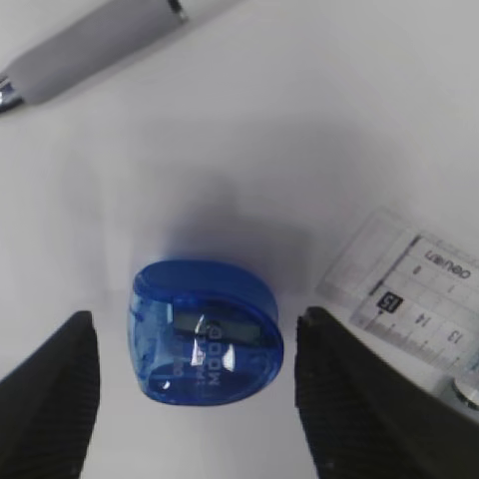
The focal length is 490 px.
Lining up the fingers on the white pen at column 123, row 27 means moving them 0.6 in to the left and 2.7 in up.
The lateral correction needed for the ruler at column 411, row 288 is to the right.
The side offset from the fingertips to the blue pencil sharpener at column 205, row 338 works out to 0.1 in to the right.
